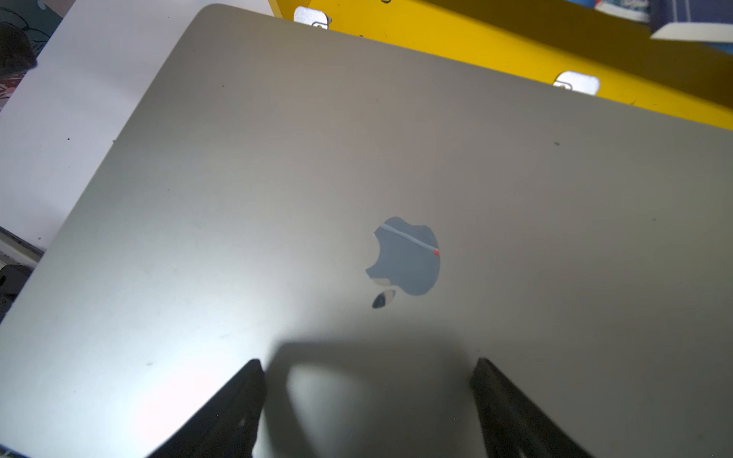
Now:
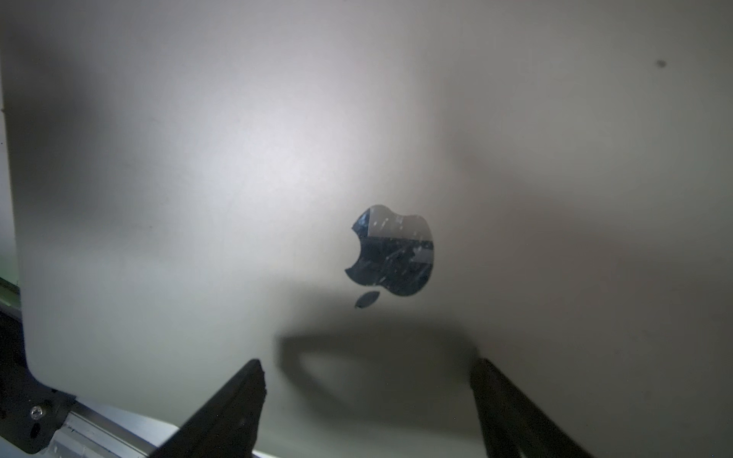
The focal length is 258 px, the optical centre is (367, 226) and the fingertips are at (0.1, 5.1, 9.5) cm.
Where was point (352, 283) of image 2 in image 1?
[371, 283]
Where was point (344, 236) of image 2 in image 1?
[366, 241]
